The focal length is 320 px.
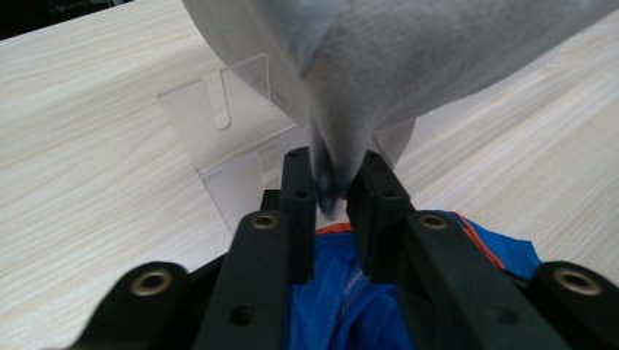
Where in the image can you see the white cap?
(438,59)

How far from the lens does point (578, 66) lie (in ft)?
0.906

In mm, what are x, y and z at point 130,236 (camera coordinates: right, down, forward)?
(-107, 37, 189)

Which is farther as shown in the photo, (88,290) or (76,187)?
(76,187)

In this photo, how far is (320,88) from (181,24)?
0.331m

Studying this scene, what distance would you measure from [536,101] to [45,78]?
42.1 cm

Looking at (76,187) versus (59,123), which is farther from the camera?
(59,123)

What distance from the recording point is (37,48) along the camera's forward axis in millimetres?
312

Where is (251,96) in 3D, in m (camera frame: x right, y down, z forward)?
(-0.035, -0.048, 0.194)

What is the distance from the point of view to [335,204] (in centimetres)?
11.0

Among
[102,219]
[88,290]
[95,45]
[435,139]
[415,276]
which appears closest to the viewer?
[415,276]

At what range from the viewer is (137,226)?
7.59 inches

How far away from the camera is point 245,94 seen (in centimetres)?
19.0

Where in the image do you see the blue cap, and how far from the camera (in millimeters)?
(343,299), 123 millimeters

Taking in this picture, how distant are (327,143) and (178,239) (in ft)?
0.459

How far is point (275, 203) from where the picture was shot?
0.320 feet

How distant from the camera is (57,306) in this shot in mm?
166

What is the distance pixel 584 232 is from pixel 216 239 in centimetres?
21.5

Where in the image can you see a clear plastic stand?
(219, 124)

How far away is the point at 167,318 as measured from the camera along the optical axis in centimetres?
5.2
